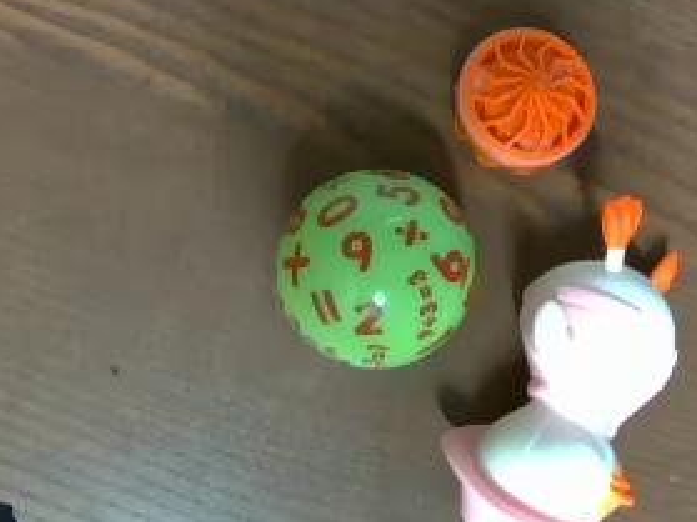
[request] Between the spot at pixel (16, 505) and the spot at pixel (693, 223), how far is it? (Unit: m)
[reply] Close to 0.275 m.
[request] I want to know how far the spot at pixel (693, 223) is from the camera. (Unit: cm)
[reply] Approximately 31.8 cm.
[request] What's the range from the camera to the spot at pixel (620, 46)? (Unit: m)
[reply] Maybe 0.326 m.
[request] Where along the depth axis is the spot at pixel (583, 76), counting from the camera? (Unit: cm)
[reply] 29.8 cm.
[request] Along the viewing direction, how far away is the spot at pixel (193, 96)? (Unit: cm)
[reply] It's about 31.1 cm away.
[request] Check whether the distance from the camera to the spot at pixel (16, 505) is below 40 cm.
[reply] Yep.
